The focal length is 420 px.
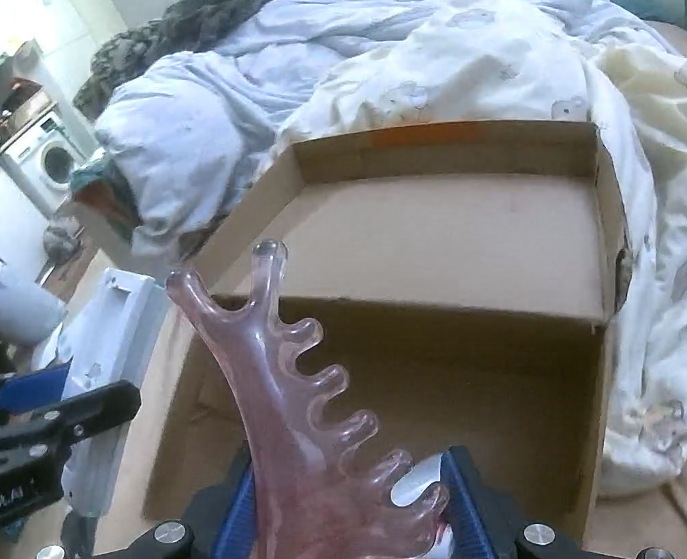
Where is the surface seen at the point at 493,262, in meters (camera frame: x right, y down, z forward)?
(0.091, -0.012, 0.244)

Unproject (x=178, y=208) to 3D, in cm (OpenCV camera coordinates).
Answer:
(-22.6, -10.4, 54.4)

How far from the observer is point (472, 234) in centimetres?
27.5

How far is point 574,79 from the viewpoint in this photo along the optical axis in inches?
12.68

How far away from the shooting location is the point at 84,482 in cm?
15.0

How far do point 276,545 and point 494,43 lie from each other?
44.0cm

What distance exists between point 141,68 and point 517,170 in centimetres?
99.3

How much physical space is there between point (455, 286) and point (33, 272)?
277.2 cm

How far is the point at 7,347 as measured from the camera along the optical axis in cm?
166.3

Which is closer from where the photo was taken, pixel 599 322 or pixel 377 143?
pixel 599 322

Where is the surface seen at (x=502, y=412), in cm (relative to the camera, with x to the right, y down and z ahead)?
(11.6, 9.4, 27.9)

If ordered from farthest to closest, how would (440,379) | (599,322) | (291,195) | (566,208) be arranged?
1. (291,195)
2. (440,379)
3. (566,208)
4. (599,322)

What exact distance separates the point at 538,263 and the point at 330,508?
7.59 inches

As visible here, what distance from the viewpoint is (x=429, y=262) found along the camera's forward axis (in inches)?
10.28

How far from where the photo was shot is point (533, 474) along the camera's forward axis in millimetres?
245

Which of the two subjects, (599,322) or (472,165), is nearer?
(599,322)

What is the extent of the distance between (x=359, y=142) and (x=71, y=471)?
347 millimetres

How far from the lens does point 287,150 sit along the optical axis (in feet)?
1.348

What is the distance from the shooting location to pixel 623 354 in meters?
0.254

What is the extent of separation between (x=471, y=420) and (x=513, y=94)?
0.289 metres

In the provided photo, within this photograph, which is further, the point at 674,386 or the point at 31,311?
the point at 31,311

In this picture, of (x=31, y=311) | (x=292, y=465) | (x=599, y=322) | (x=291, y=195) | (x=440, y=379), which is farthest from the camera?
(x=31, y=311)

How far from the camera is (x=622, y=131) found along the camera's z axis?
11.53 inches
